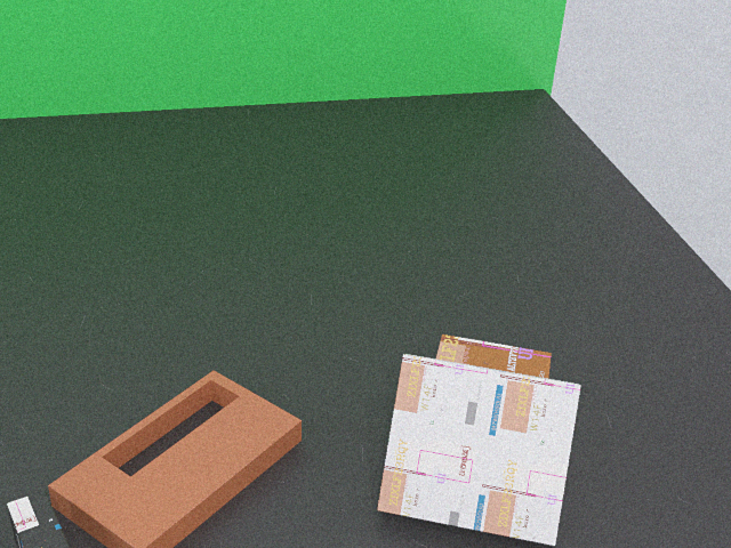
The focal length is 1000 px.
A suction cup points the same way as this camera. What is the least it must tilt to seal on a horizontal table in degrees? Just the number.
56
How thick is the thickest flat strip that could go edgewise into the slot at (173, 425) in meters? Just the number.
0.031
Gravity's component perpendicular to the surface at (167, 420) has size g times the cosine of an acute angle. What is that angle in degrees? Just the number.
90
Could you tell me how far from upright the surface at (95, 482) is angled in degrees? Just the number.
90
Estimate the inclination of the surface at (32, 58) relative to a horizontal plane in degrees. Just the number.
90
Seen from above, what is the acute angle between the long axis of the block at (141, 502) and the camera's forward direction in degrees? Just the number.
35
